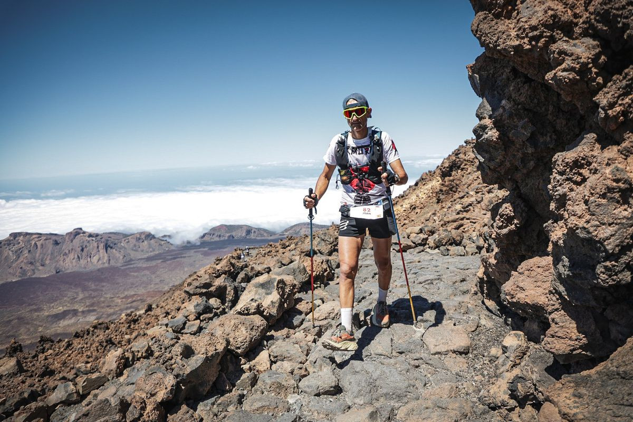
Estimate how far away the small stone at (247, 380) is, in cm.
507.8
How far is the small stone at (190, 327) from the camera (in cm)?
668.0
